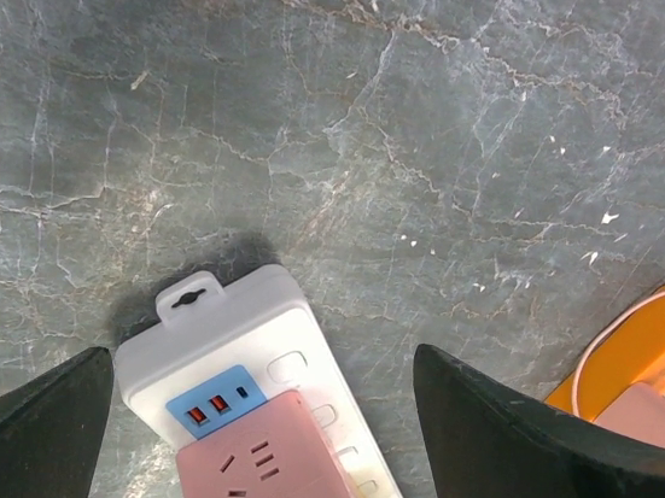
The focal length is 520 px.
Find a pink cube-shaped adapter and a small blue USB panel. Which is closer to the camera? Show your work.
Pink cube-shaped adapter: pixel (267, 494), depth ≈ 18.8 cm
Small blue USB panel: pixel (216, 404), depth ≈ 21.0 cm
Compare the depths: 18.8 < 21.0
Closer to the camera: pink cube-shaped adapter
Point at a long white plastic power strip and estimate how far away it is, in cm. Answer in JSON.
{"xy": [260, 308], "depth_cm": 19.3}
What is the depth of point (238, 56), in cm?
16.1
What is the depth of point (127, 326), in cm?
20.9
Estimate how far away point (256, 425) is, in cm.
21.0
